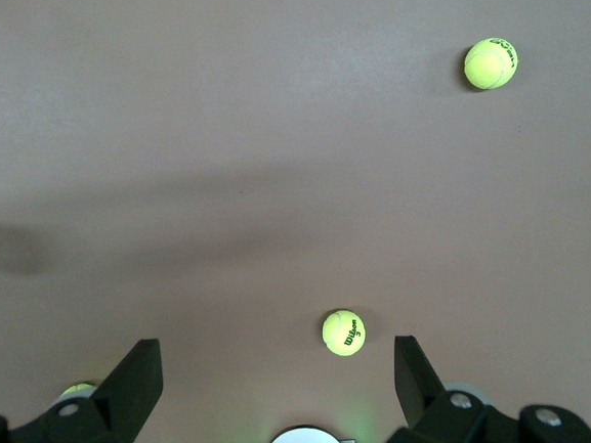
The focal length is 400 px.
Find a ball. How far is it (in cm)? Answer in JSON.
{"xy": [492, 59], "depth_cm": 51.6}
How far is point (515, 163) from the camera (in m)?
0.601
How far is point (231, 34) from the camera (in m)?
0.558
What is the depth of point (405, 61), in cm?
56.8
